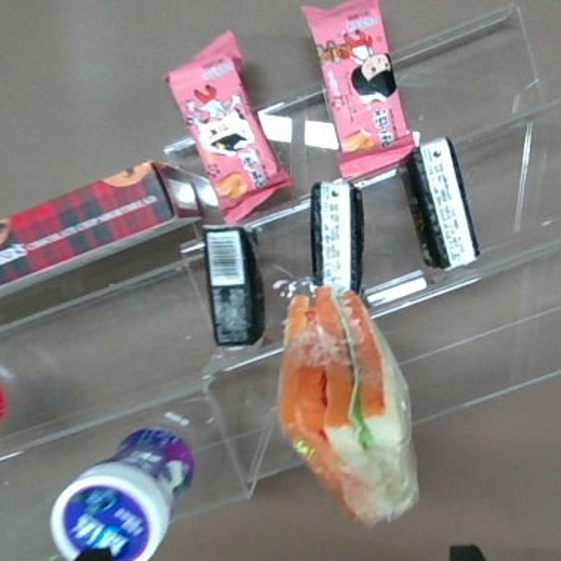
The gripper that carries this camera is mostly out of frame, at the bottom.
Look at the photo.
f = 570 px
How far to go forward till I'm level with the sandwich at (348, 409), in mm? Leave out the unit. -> 101
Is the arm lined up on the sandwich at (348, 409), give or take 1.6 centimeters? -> No.
